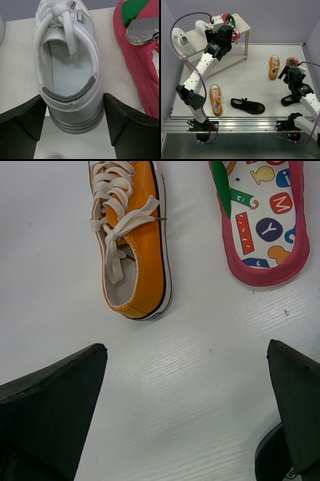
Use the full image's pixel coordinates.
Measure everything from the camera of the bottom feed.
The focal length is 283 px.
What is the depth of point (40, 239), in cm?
38.4
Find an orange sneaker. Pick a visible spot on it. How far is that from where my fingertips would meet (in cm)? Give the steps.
Where the fingertips would meet: at (186, 348), depth ≈ 14.9 cm
Orange sneaker: at (132, 232), depth ≈ 28.8 cm
Forward = object depth - fingertip depth = 28.8 - 14.9 = 13.9 cm
Right of the fingertips ≈ -6.0 cm
Down from the fingertips ≈ -10.1 cm
Distance = √(forward² + right² + down²) = √(13.9² + (-6.0)² + (-10.1)²) = 18.2 cm
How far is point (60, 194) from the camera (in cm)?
38.7
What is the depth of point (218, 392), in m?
0.30
